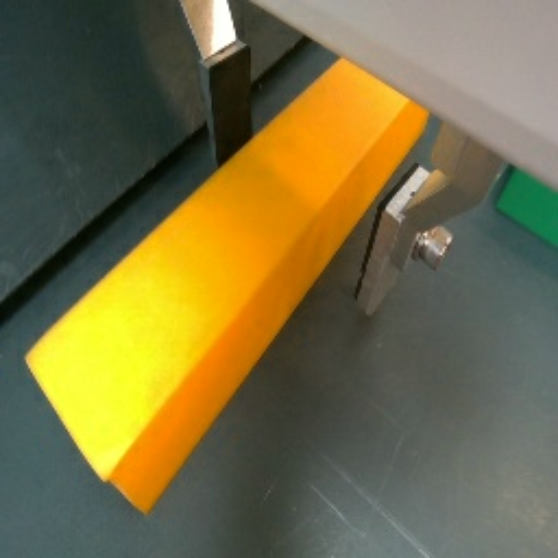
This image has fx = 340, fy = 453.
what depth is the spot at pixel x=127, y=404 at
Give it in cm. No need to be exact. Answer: ~9cm
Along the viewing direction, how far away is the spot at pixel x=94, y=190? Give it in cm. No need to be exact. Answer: ~15cm
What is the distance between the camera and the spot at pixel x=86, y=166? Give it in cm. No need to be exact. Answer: ~15cm
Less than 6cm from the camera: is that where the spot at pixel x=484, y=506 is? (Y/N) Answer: N
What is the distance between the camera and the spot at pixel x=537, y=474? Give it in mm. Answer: ~115mm
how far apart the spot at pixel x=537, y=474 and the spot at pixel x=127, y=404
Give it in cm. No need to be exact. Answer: ~13cm
